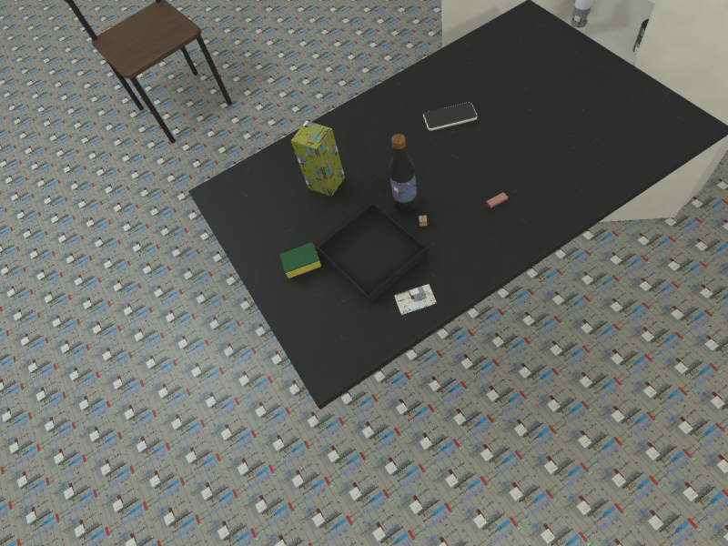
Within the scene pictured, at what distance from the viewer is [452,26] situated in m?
2.042

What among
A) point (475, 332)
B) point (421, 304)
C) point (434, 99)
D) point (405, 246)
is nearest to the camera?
point (421, 304)

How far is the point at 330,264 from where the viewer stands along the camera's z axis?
4.193 feet

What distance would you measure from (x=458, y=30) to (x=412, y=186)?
3.703 ft

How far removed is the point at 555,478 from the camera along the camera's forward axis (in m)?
1.746

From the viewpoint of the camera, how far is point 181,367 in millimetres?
2146

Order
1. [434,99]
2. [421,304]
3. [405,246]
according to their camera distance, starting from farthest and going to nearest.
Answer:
[434,99] > [405,246] > [421,304]

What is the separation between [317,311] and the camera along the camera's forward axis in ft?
4.016

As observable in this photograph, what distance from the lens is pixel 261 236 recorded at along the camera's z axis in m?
1.357

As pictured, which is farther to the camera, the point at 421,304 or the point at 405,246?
the point at 405,246

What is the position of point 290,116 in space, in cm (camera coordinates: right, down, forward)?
(-39.5, -84.5, 279.2)

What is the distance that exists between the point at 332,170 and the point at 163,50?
1.639 m

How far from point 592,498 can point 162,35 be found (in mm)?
2701

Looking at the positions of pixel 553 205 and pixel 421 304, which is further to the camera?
pixel 553 205

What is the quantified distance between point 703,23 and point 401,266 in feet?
3.499

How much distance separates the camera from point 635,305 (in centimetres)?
200.3

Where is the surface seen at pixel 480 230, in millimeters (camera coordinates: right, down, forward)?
(284, -104, 1271)

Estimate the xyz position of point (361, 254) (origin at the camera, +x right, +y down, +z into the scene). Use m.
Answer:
(-0.006, -0.046, 1.282)

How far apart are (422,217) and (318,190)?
0.299 meters

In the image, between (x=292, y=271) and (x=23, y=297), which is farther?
(x=23, y=297)

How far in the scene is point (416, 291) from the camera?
3.978 feet

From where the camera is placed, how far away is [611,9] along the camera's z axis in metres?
2.010

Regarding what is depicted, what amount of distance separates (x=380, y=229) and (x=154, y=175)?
1856 millimetres
